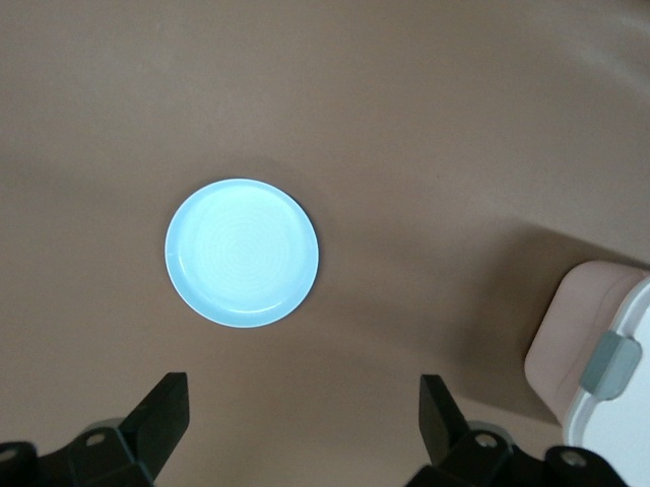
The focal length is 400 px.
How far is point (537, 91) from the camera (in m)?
0.475
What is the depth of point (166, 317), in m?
0.511
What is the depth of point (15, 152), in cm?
46.3
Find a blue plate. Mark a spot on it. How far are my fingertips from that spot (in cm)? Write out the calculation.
Where the fingertips would meet: at (303, 396), depth ≈ 16.4 cm
Blue plate: at (240, 244), depth ≈ 49.4 cm
Ahead = object depth − fingertip depth = 49.4 − 16.4 = 33.0 cm
Right of the fingertips ≈ -10.0 cm
Down from the fingertips ≈ -6.7 cm
Straight-line distance = √(ahead² + right² + down²) = √(33.0² + (-10.0)² + (-6.7)²) = 35.1 cm
